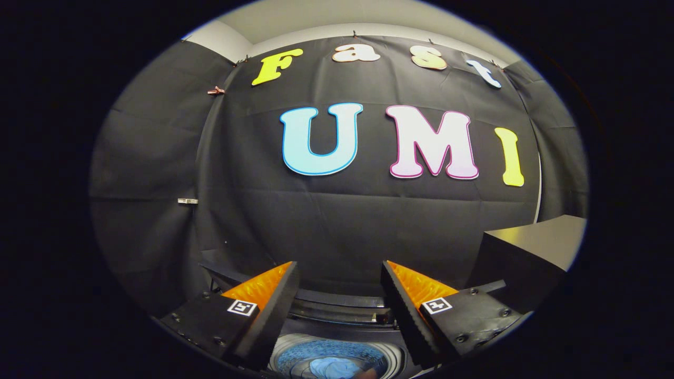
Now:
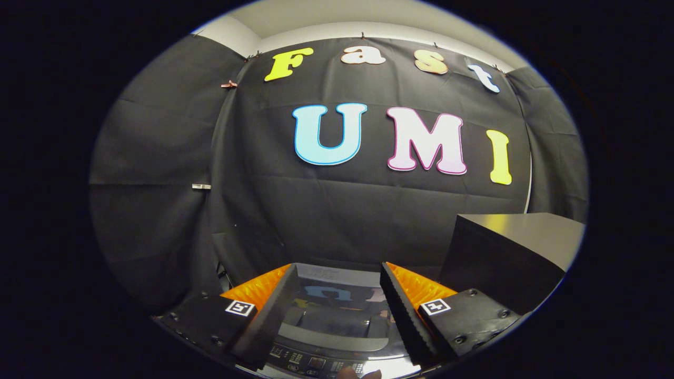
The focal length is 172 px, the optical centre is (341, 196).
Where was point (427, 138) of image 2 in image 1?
[433, 139]
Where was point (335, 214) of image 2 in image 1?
[331, 231]
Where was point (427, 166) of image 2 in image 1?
[436, 171]
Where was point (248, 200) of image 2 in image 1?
[236, 216]
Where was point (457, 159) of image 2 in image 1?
[468, 161]
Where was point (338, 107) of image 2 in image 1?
[330, 108]
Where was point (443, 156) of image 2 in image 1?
[452, 159]
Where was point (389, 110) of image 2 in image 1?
[389, 109]
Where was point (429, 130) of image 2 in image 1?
[435, 130]
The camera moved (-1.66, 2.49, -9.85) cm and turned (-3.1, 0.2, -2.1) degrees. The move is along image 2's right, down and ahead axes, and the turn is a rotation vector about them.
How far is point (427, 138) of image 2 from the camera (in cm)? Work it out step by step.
In image 1: (433, 139)
Lens distortion: too large to triangulate
Estimated depth ≈ 62.5 cm
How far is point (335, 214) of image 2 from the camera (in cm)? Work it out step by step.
In image 1: (331, 231)
Lens distortion: small
Without the rotation = (331, 231) rotated by (3.1, -0.2, 2.1) degrees = (329, 221)
Disparity in y = 221 − 214 = 7 px, too small to triangulate
Estimated depth ≈ 72.2 cm
